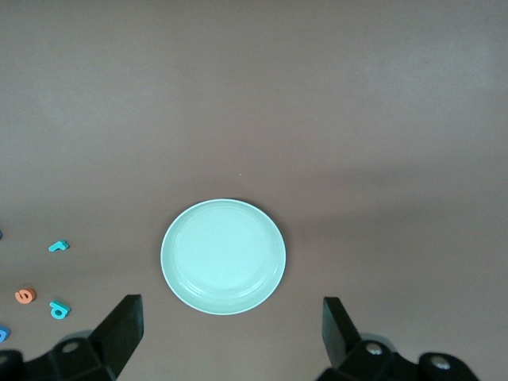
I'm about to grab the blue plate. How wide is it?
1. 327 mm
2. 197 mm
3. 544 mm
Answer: 2. 197 mm
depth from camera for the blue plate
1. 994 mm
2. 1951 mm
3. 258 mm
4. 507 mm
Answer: 4. 507 mm
